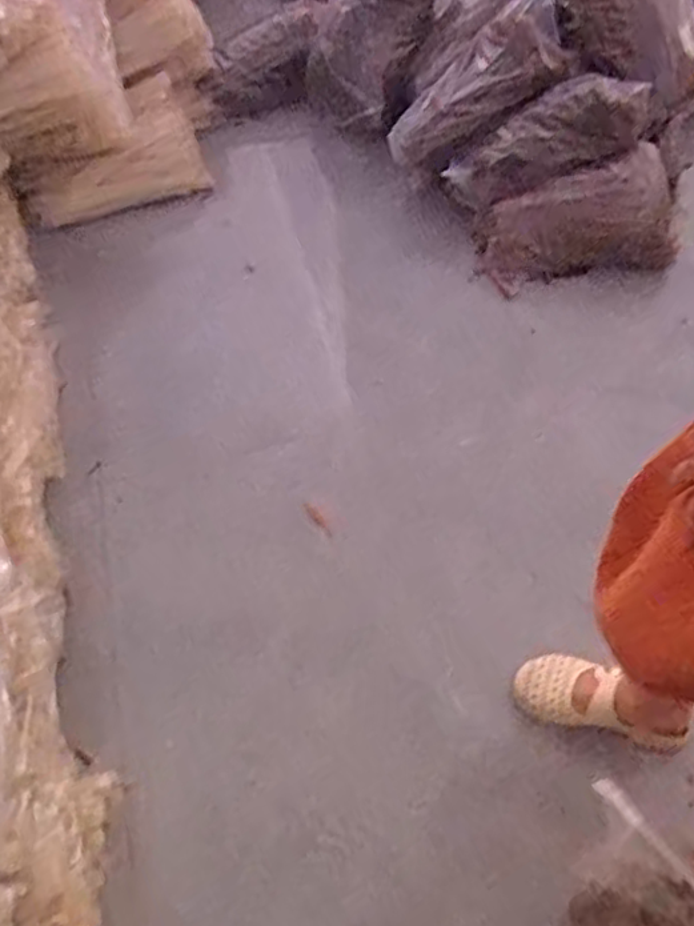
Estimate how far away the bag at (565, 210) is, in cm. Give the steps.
Opposite edges: (477, 236), (674, 202)
True span ≈ 40.7 cm
Apparent span = √((674 − 477)² + (236 − 202)²) = 200 px
Focal length ≈ 780 px
Distance = focal length × true span ÷ apparent span = 780 × 40.7 ÷ 200 = 158.7 cm
